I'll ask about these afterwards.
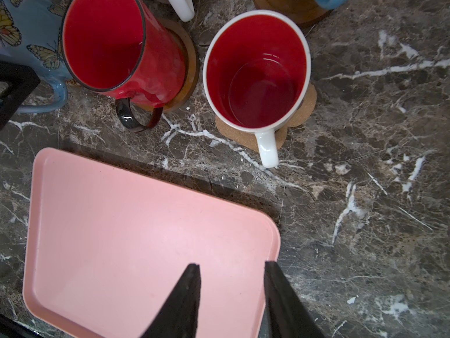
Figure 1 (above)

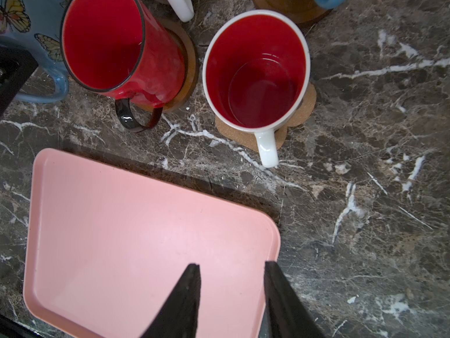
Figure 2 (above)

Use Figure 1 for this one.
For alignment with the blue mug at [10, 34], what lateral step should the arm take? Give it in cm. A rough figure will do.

left 21 centimeters

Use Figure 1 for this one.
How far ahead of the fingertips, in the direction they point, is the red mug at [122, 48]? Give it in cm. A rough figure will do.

21 centimeters

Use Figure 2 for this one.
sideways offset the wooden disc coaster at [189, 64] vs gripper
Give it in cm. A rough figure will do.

left 5 centimeters

